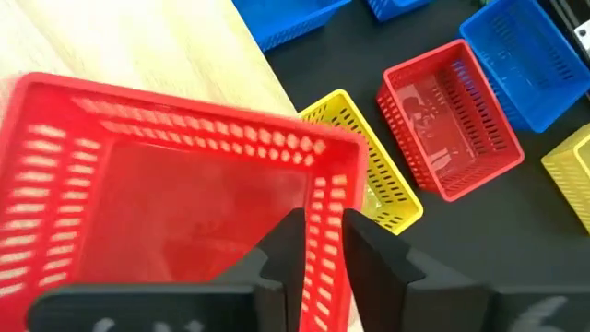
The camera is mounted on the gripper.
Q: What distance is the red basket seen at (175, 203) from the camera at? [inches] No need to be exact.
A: Its depth is about 7 in.
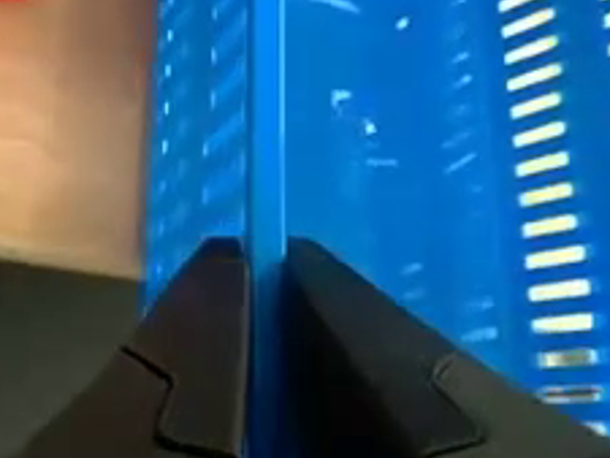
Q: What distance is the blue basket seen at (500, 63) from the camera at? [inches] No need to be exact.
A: Its depth is about 9 in.
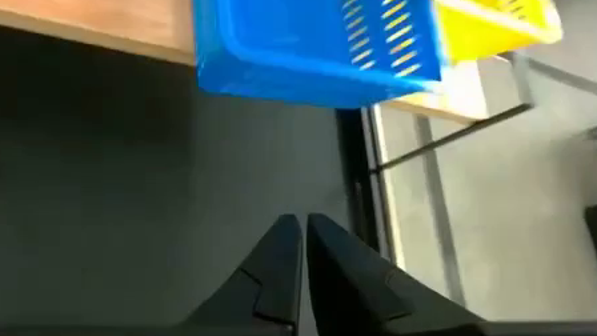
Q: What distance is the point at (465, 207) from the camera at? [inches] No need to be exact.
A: Its depth is about 73 in.
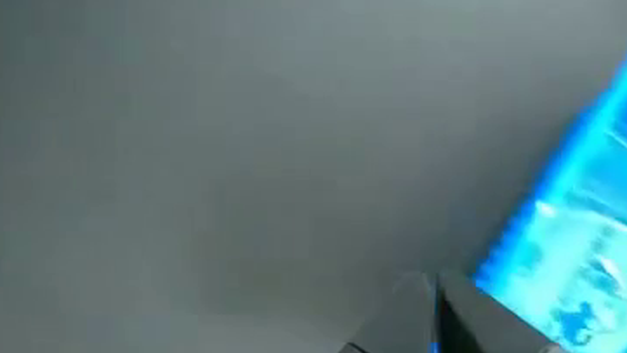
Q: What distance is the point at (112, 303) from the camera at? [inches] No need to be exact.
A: Its depth is about 9 in.
